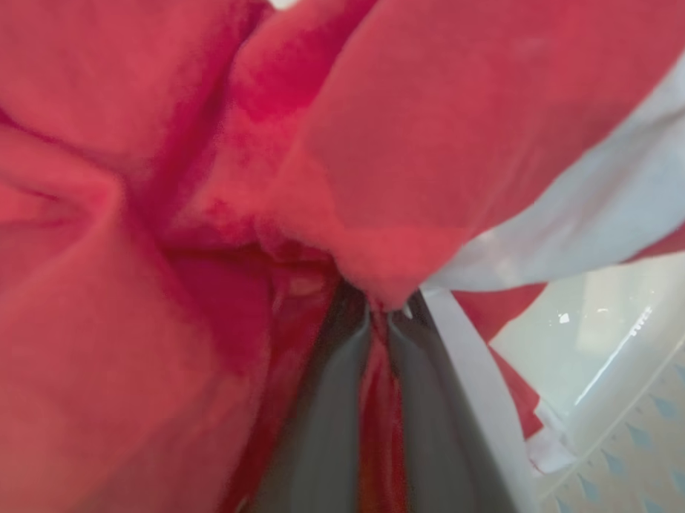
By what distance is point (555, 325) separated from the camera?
4.42 inches

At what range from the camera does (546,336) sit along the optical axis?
4.47 inches

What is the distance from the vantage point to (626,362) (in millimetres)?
105

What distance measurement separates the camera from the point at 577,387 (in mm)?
113

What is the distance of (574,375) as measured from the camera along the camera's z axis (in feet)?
0.371

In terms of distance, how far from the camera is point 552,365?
4.52 inches

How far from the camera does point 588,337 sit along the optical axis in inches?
4.32
